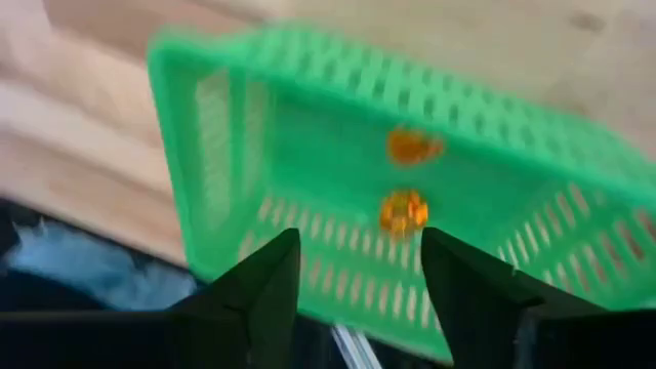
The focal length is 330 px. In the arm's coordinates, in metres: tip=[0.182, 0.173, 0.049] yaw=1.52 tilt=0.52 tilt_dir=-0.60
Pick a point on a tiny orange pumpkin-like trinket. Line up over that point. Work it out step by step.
Tiny orange pumpkin-like trinket: pixel (404, 211)
Where the gripper would land: (392, 147)
Error right in the image ≈ 0.011 m
Error up in the image ≈ -0.033 m
Image right, in the arm's axes = (cos(yaw), sin(yaw)) = (cos(1.52), sin(1.52)) = (0.051, 0.999)
Image up, in the arm's axes = (-sin(yaw), cos(yaw)) = (-0.999, 0.051)
Move = error right · image right + error up · image up = 0.011 · (0.051, 0.999) + (-0.033) · (-0.999, 0.051) = (0.034, 0.009) m
Goal = tip + move = (0.182, 0.173) + (0.034, 0.009) = (0.216, 0.182) m
Length of the move = √(0.034² + 0.009²) = 0.035 m
Already lined up (within 0.02 m)? 0.035 ≥ 0.02, so no
